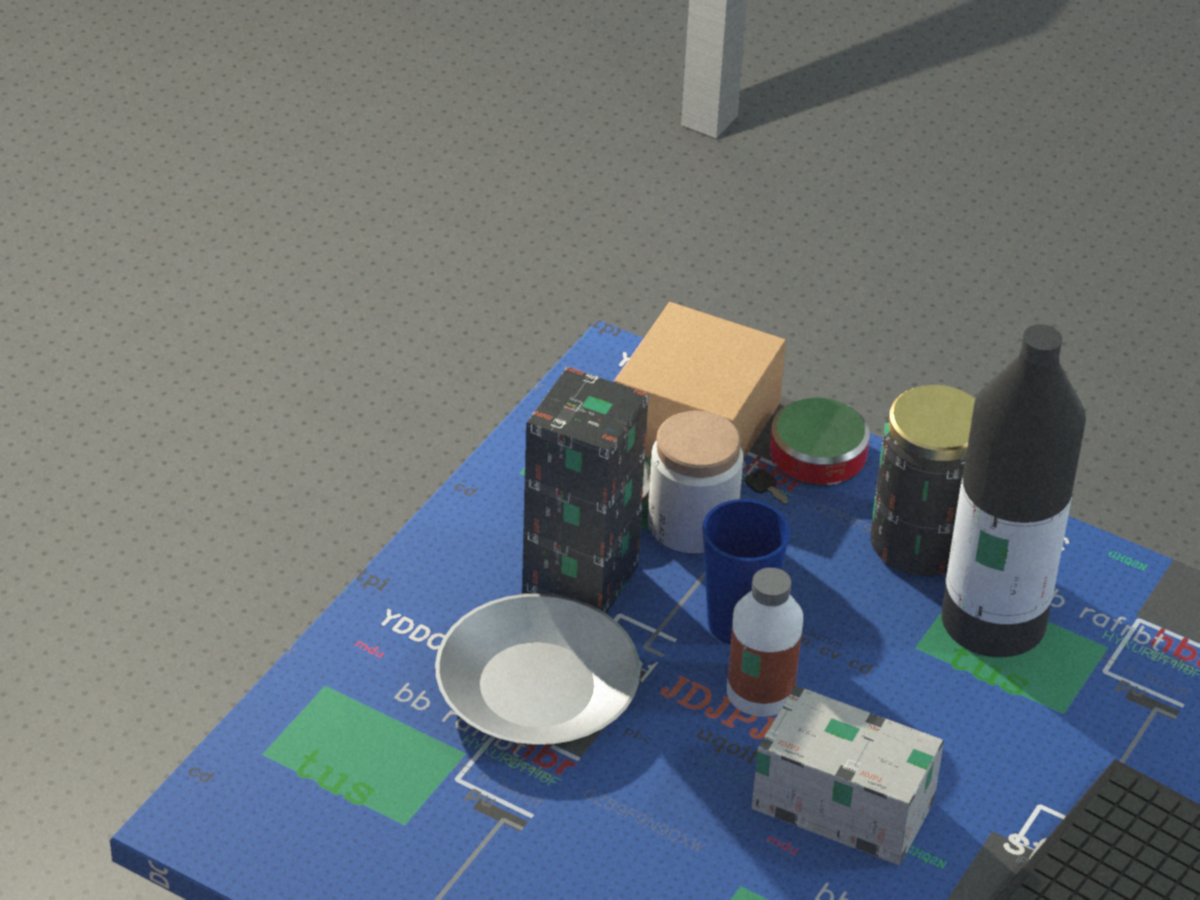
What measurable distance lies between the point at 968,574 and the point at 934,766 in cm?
19.2

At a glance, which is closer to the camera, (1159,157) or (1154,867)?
(1154,867)

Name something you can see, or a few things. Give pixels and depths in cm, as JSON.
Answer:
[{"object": "plate", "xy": [537, 668], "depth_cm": 256.2}, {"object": "cup", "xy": [738, 555], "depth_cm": 259.6}]

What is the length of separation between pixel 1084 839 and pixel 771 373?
1.753 ft

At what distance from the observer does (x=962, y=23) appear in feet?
14.757

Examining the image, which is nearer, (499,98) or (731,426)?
(731,426)

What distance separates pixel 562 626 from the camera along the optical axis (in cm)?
258.7

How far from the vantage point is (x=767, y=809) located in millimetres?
2458

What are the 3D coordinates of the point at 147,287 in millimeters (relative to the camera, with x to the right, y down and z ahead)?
(-575, -207, 4014)

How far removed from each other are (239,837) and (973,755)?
22.99 inches

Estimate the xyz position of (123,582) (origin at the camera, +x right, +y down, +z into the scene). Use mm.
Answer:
(-548, 152, 3632)

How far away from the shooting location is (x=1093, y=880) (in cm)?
240.7

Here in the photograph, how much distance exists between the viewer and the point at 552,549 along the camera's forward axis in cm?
257.4

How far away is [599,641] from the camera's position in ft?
8.443

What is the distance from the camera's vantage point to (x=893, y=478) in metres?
2.599

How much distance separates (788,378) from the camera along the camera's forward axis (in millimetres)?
3930

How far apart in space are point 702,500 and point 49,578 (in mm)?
1246
